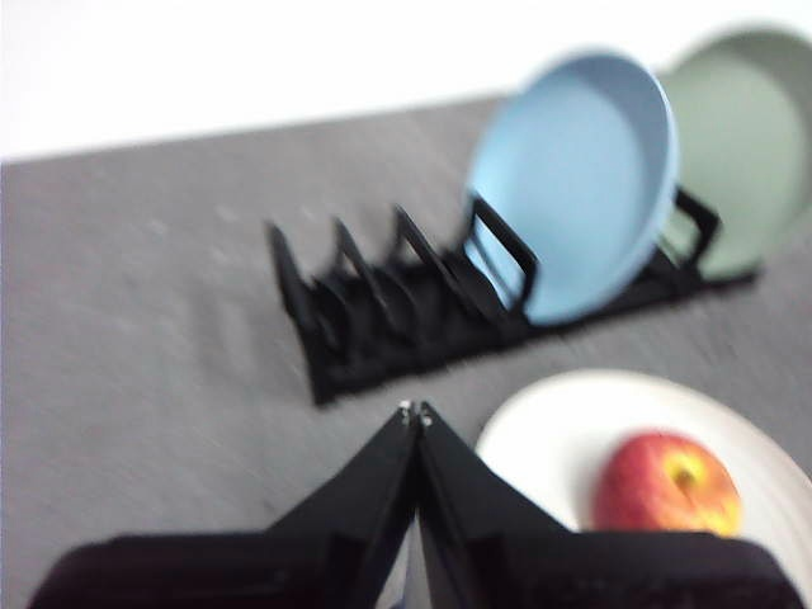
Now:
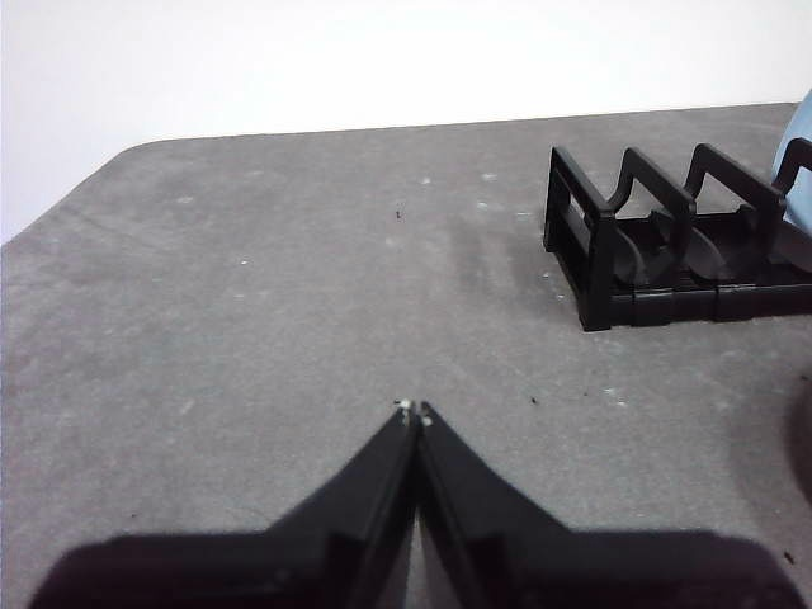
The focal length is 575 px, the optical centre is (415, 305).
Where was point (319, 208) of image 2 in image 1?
[36, 283]
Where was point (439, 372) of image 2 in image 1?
[181, 491]
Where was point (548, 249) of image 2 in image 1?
[284, 312]
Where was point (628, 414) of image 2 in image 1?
hidden
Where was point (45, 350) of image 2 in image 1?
out of view
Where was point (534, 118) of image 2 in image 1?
[273, 123]
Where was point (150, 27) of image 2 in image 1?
out of view
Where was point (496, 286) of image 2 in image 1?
[236, 367]
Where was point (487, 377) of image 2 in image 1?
[227, 486]
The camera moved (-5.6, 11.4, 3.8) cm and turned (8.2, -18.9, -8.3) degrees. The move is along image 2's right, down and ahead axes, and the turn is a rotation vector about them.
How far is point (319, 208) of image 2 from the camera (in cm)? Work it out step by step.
Match in image 1: (36, 283)
Lens distortion: small
With the camera's turn undone = (36, 283) rotated by (-8.2, 18.9, 8.3) degrees = (267, 329)
Disparity in y = 329 − 208 = 121 px
Pixels from centre = 329 − 305 = 24 px
Depth = (focal length × move down − pixels from centre × move ahead) / disparity = (575 × 11.4 − 24 × 3.8) / 121 = (6555 − 91.2) / 121 = 6463.8 / 121 = 53.4 cm
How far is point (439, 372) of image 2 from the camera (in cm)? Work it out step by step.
Match in image 1: (181, 491)
Lens distortion: small
With the camera's turn undone = (181, 491) rotated by (-8.2, 18.9, 8.3) degrees = (347, 545)
Disparity in y = 545 − 372 = 173 px
Pixels from centre = 545 − 305 = 240 px
Depth = (focal length × move down − pixels from centre × move ahead) / disparity = (575 × 11.4 − 240 × 3.8) / 173 = (6555 − 912) / 173 = 5643 / 173 = 32.6 cm
